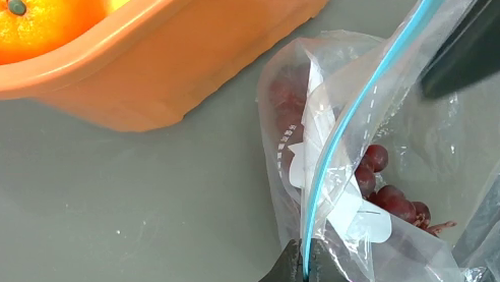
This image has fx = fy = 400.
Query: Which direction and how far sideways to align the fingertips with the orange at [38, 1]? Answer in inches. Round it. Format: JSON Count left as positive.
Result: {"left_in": 5}
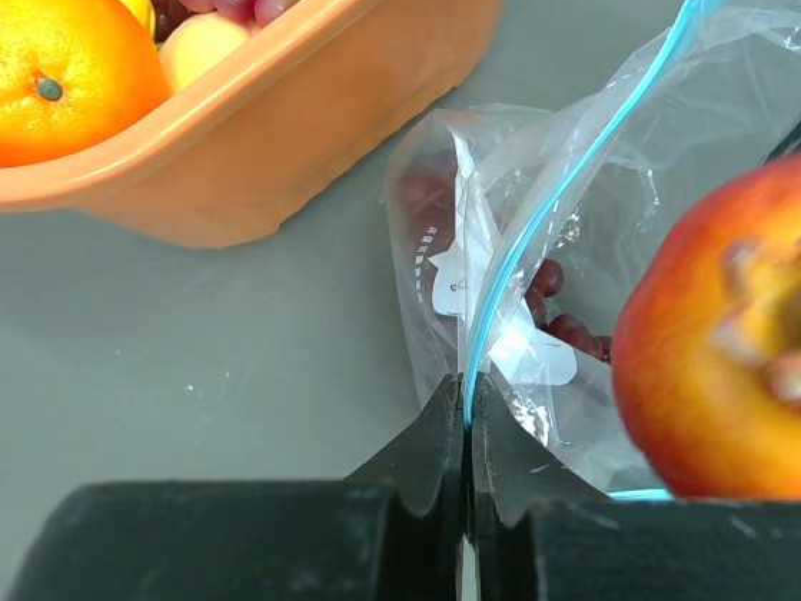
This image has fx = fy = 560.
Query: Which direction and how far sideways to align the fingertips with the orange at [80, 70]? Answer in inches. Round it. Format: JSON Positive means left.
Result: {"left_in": 5}
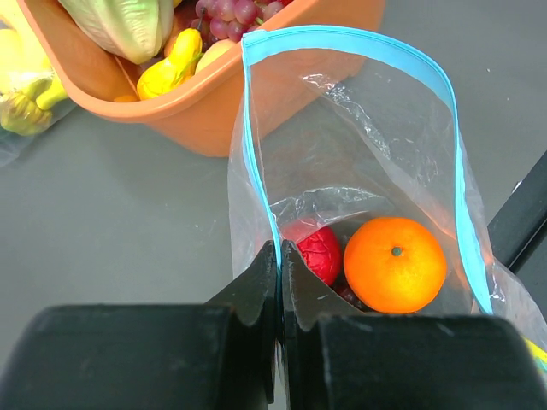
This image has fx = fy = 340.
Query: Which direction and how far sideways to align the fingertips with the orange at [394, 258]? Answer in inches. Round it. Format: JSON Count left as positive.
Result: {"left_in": -3}
